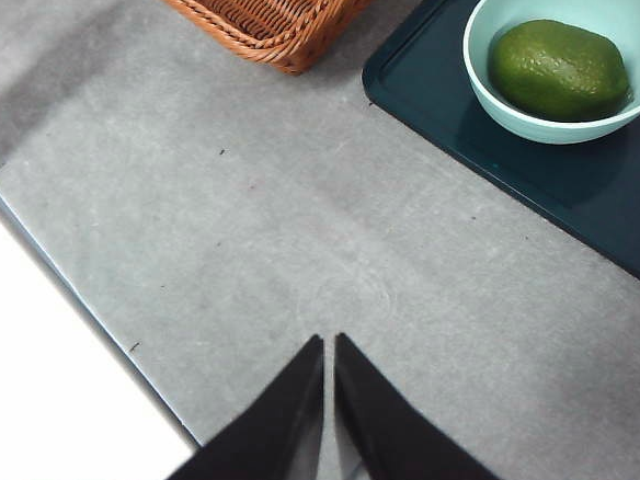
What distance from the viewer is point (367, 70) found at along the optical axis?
374 millimetres

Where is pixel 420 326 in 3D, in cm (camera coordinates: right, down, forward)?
(6.2, 5.4, 30.8)

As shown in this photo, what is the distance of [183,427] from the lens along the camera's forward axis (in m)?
0.33

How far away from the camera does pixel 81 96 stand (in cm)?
44.0

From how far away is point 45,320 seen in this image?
375 mm

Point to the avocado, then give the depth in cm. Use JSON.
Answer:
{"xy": [559, 69], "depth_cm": 28.6}

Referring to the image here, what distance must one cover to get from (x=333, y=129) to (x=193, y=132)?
0.12 metres

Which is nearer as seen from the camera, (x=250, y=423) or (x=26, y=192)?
(x=250, y=423)

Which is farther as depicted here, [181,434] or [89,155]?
[89,155]

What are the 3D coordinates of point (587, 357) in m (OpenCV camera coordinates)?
(0.152, 0.067, 0.281)

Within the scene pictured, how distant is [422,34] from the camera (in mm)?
376

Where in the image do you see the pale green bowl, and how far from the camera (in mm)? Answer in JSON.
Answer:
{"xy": [515, 114], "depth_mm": 279}

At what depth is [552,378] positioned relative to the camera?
0.28m

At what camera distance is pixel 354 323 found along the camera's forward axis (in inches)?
12.48

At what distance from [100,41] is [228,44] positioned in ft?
0.61

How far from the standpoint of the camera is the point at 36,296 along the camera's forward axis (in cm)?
38.4

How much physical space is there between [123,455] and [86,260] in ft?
0.48

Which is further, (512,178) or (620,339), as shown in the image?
(512,178)

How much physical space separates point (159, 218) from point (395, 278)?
18.6cm
